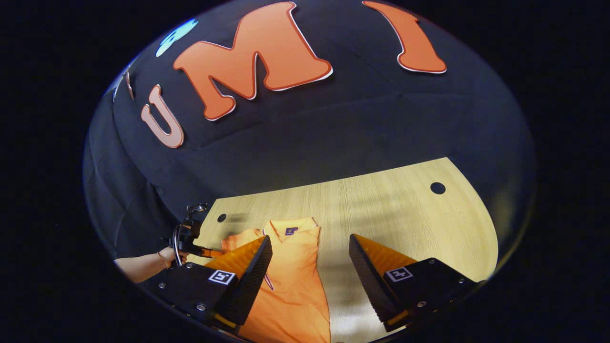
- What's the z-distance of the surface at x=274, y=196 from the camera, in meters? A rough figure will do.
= 0.59
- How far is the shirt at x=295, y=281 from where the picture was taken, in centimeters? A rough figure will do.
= 28
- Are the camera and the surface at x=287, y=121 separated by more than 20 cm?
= Yes
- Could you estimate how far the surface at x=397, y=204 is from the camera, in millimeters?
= 359
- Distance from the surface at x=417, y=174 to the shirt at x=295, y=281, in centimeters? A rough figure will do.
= 50
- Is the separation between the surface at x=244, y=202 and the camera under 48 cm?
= No
